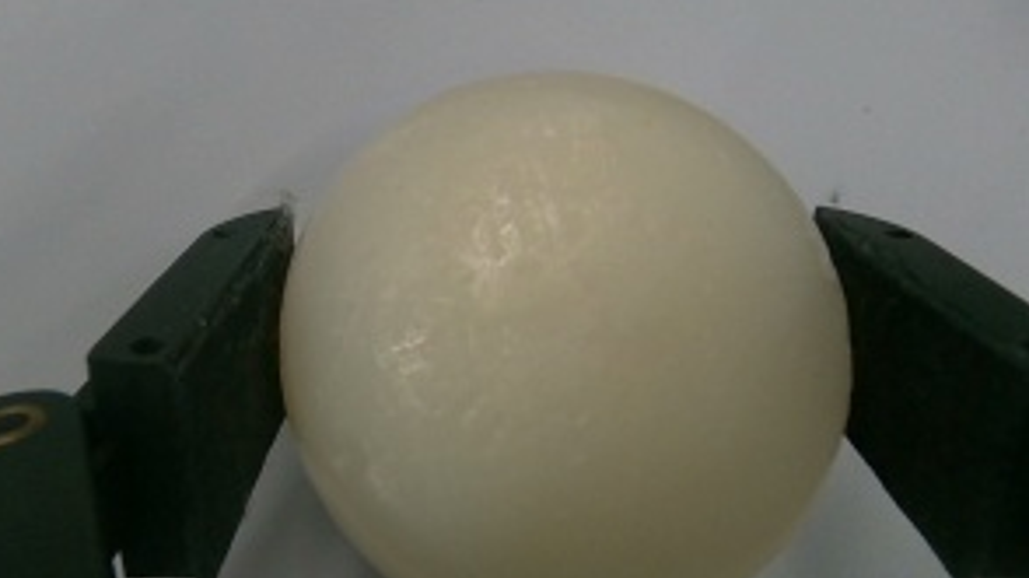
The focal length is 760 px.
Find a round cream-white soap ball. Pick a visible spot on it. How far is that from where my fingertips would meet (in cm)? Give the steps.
Where the fingertips would meet: pixel (534, 264), depth ≈ 11.4 cm
Round cream-white soap ball: pixel (568, 348), depth ≈ 7.1 cm
Ahead = object depth - fingertip depth = 7.1 - 11.4 = -4.3 cm
Right of the fingertips ≈ 0.0 cm
Down from the fingertips ≈ 0.5 cm
Distance = √(ahead² + right² + down²) = √((-4.3)² + 0.0² + 0.5²) = 4.3 cm
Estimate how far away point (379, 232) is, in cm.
7.9
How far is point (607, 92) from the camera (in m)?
0.084
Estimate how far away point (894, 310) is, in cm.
8.0
